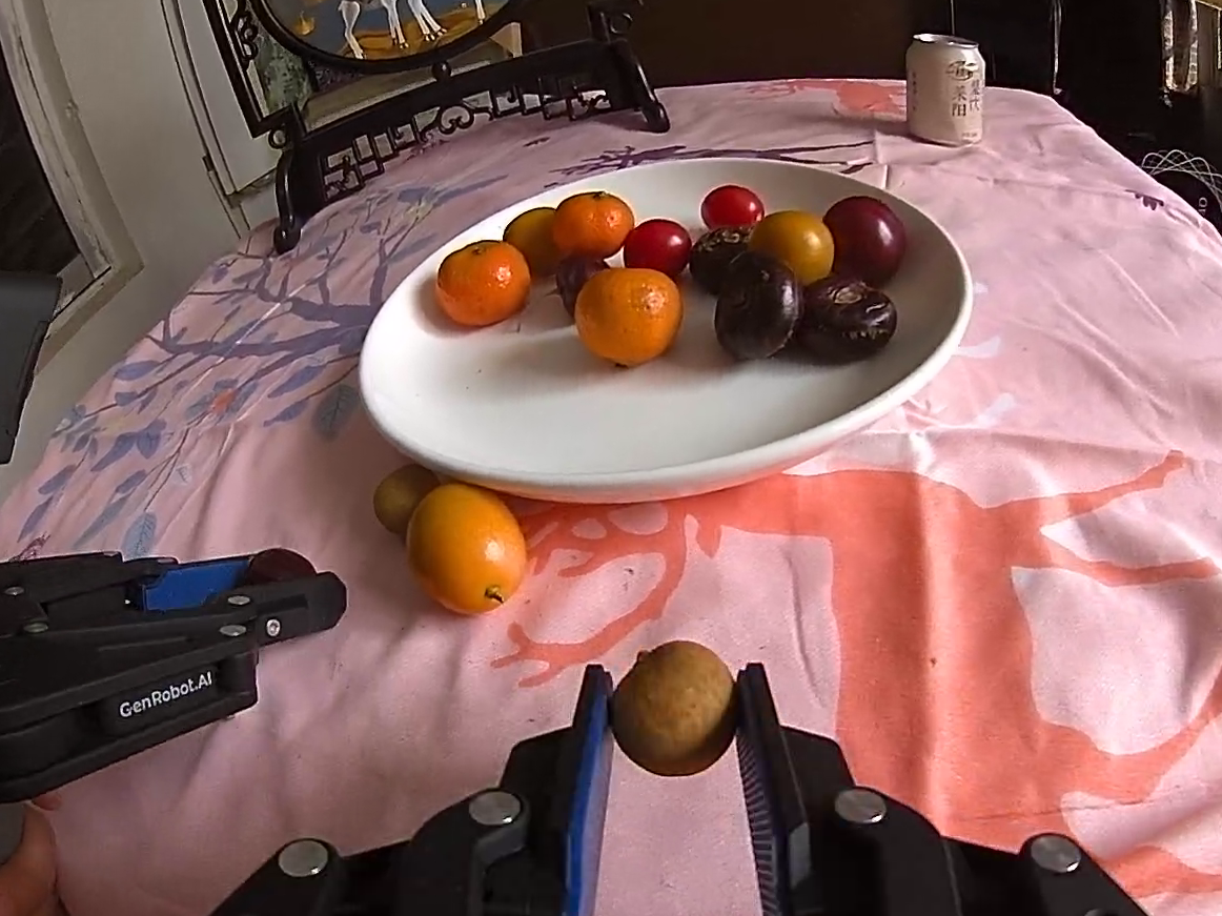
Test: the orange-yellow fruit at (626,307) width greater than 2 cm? Yes.
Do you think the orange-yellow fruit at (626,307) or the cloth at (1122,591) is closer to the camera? Closer: the cloth
